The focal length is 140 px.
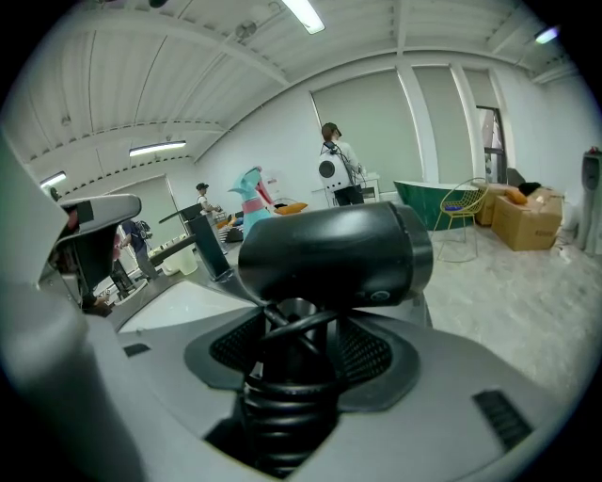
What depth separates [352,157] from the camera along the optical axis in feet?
4.366

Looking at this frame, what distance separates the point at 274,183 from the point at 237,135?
1570 mm

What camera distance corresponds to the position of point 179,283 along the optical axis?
1.173ft

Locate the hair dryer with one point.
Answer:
[329,255]

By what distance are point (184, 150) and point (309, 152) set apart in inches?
141.20

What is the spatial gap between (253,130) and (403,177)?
9.885 feet

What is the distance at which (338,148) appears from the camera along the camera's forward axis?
1.253 m

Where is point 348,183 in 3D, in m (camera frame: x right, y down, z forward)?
(0.481, -0.578, 1.362)

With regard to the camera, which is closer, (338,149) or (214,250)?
(214,250)

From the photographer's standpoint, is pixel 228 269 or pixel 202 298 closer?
pixel 202 298

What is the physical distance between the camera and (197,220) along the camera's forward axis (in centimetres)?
26.2

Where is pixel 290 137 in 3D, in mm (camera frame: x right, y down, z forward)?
(-211, -1871, 2288)

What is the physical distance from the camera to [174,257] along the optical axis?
0.400 meters

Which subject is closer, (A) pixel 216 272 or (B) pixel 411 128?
(A) pixel 216 272

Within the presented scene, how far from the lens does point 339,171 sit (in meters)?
1.298

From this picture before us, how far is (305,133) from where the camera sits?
2154 mm

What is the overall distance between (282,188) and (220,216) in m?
2.278

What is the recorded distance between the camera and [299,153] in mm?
2366
